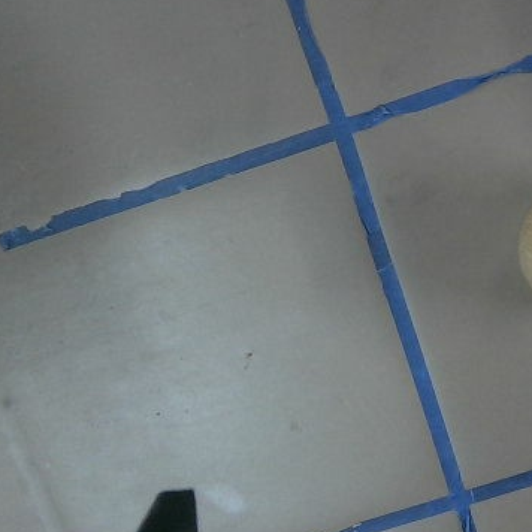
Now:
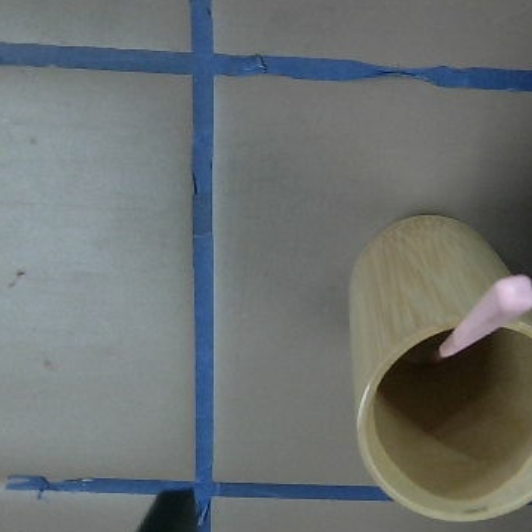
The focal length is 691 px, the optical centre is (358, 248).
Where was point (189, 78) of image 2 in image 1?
[334, 144]
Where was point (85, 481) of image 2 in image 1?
[356, 527]
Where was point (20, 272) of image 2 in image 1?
[249, 354]
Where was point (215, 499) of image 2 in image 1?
[473, 507]
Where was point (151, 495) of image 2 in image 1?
[416, 521]
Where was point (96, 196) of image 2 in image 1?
[291, 267]
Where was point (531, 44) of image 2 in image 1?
out of view
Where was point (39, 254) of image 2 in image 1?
[260, 333]
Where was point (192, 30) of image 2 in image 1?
[324, 106]
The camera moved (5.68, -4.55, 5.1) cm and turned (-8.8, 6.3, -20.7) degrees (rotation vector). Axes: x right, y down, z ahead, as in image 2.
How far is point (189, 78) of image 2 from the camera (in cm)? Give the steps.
Same point in image 1: (334, 144)
Lens distortion: small
Corrected for the turn = (334, 144) rotated by (8.8, -6.3, 20.7) degrees = (316, 17)
Parallax in x = 316 - 189 = 127 px
Pixels from centre = 316 - 358 = -42 px
Depth = (focal length * move right - pixels from centre * move ahead) / parallax = (691 * 5.68 - (-42) * 5.1) / 127 = (3924.88 - (-214.2)) / 127 = 4139.08 / 127 = 32.6 cm
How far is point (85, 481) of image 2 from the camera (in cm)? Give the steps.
Same point in image 1: (356, 527)
Lens distortion: small
Corrected for the turn = (356, 527) rotated by (8.8, -6.3, 20.7) degrees = (206, 384)
Parallax in x = 206 - 85 = 121 px
Pixels from centre = 206 - 358 = -152 px
Depth = (focal length * move right - pixels from centre * move ahead) / parallax = (691 * 5.68 - (-152) * 5.1) / 121 = (3924.88 - (-775.2)) / 121 = 4700.08 / 121 = 38.8 cm
